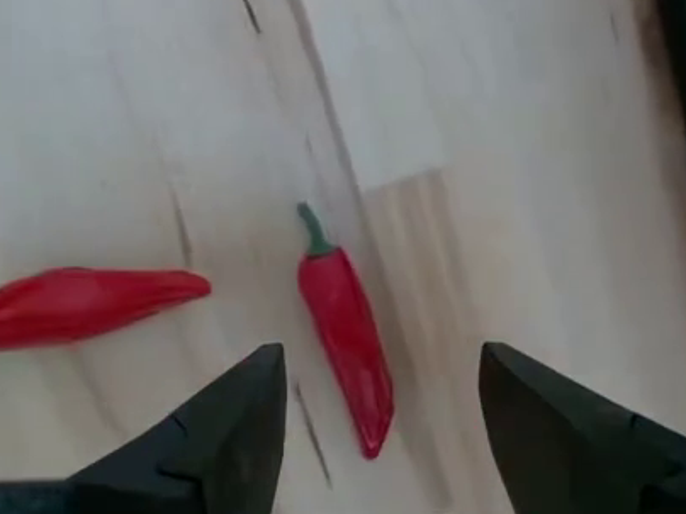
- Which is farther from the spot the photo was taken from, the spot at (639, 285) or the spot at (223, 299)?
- The spot at (639, 285)
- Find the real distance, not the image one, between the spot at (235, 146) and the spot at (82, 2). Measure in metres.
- 0.047 m
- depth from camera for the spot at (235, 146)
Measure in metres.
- 0.135 m
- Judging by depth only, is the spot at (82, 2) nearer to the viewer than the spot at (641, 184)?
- Yes
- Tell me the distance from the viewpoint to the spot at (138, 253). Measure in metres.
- 0.132 m
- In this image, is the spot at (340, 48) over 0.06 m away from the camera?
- Yes
